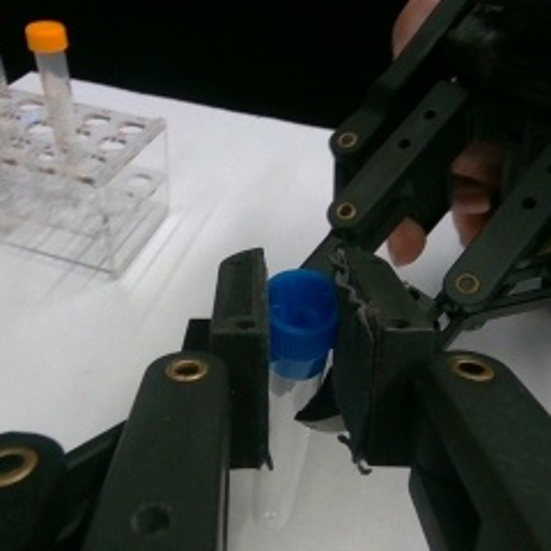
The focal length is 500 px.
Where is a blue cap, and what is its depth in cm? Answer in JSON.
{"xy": [301, 292], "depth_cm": 9.9}
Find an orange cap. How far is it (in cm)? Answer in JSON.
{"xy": [44, 30], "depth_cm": 27.8}
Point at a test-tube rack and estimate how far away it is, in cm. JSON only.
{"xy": [81, 214], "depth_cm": 32.1}
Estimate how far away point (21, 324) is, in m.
0.28
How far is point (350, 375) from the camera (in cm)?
8.8
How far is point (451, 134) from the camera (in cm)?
14.0
